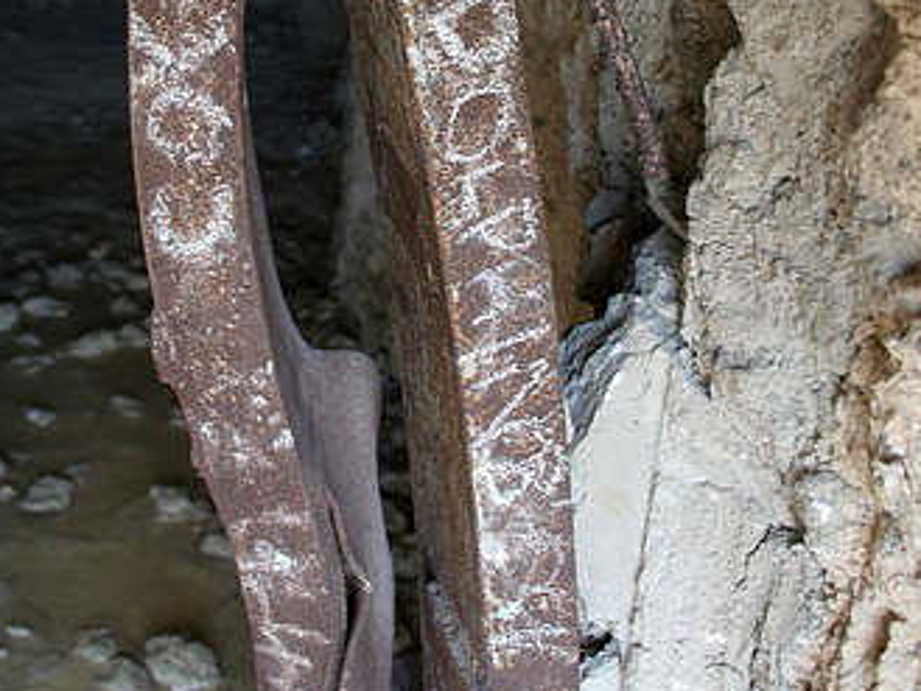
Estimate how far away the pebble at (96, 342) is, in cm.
309.8
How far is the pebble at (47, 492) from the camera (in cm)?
259.0
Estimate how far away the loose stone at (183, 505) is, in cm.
258.1
